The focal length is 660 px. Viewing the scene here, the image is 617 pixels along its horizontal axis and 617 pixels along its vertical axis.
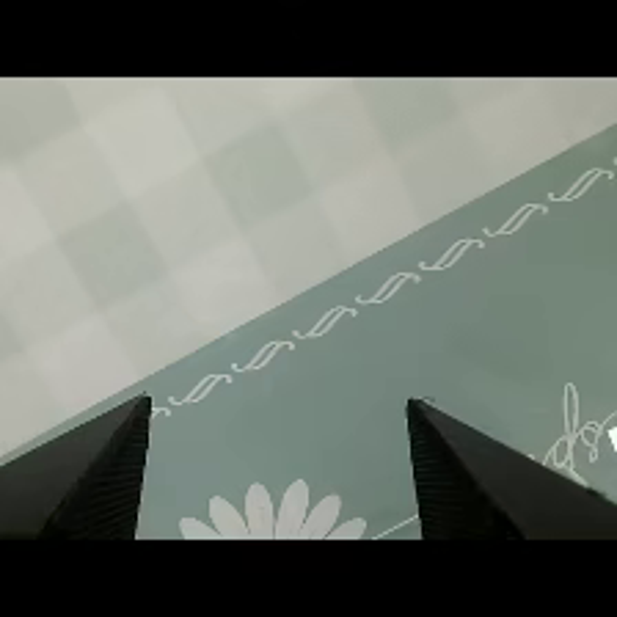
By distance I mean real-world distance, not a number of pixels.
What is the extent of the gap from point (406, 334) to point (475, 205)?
0.231 feet

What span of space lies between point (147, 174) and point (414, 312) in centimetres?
14.3

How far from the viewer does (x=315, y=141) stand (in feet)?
1.011

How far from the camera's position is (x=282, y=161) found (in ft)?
1.013

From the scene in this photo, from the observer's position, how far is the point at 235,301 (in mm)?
319

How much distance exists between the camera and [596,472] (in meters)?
0.344

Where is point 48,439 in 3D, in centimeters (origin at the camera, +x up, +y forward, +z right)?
(-5.9, 32.5, -11.7)

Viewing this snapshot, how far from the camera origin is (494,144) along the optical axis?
0.313 metres

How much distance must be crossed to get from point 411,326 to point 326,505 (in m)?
0.102

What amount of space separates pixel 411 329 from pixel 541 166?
9.9 centimetres

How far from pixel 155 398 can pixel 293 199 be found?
0.384 ft

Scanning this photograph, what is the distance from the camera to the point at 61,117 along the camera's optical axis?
300mm

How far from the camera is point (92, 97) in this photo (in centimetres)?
30.0

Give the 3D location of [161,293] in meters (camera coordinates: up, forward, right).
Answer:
(0.012, 0.316, -0.060)

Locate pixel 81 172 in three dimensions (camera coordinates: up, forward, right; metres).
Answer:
(0.068, 0.305, -0.095)

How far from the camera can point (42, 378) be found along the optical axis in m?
0.320

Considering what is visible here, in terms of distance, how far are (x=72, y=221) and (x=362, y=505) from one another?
20.0cm

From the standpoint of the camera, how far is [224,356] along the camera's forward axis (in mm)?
323
